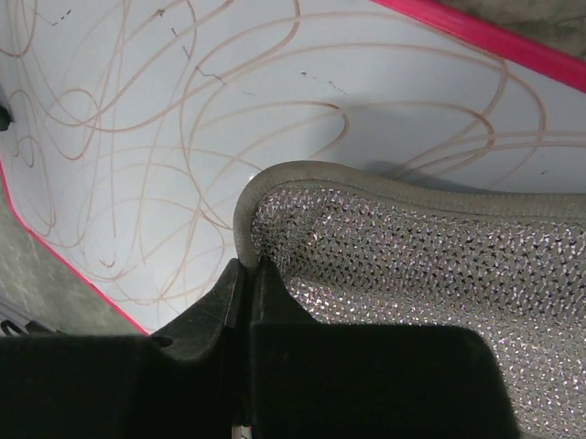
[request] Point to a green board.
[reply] I don't see a green board.
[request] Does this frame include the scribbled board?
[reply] yes
